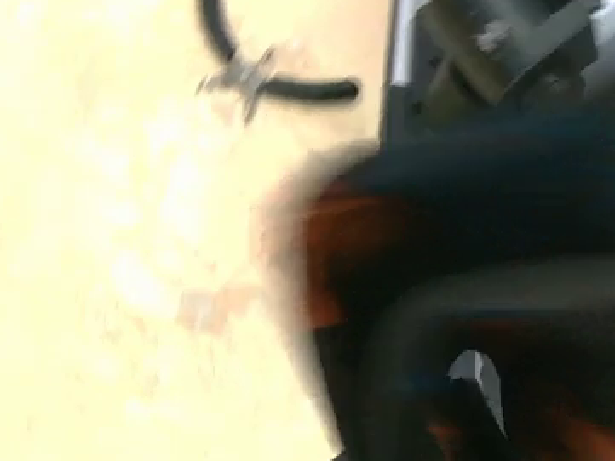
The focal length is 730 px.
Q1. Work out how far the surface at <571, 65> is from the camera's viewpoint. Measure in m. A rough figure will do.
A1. Maybe 0.36 meters.

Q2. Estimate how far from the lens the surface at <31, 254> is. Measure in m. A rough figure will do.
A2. Estimated at 0.40 meters.

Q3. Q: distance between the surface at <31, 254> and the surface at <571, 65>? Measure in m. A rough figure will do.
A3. Roughly 0.29 meters.

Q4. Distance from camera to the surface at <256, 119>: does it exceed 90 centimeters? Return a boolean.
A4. False

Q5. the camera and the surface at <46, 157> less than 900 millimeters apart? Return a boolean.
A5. True

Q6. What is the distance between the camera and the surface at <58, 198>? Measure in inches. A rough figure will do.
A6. Estimated at 16 inches.

